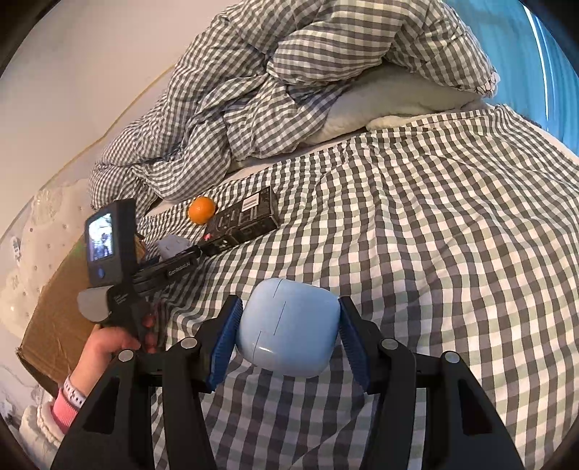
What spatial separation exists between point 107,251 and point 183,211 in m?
0.343

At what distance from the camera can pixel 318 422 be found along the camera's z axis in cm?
10.9

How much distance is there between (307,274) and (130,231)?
178mm

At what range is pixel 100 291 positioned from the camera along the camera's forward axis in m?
0.143

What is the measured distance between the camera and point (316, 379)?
0.137 metres

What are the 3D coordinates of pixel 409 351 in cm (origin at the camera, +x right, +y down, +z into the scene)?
(4.3, 3.9, 6.5)

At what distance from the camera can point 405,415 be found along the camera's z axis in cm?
3.9

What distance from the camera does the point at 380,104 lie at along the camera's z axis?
30.1cm

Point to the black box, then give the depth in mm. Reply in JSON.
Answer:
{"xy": [244, 221], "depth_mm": 291}

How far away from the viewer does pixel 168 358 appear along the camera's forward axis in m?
0.061

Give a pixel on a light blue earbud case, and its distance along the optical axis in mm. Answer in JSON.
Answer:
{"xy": [288, 334], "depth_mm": 91}

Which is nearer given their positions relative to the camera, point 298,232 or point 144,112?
point 298,232

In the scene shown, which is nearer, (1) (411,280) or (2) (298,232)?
(1) (411,280)

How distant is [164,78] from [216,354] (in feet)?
5.336

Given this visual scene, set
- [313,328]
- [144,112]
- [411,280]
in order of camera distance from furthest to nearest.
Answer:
[144,112] > [411,280] > [313,328]

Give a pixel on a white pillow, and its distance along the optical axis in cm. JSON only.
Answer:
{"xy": [398, 98], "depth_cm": 28.1}

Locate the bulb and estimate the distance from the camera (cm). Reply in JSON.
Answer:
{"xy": [172, 246], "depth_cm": 26.7}

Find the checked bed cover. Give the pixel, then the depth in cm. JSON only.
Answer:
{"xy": [452, 235], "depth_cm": 16.3}

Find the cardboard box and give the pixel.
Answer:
[58,315]

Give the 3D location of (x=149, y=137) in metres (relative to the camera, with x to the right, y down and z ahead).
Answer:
(-0.394, -0.296, 0.490)

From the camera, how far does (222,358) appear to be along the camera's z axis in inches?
2.94

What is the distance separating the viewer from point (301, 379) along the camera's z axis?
0.142 m

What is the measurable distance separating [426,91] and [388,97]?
6.8 centimetres
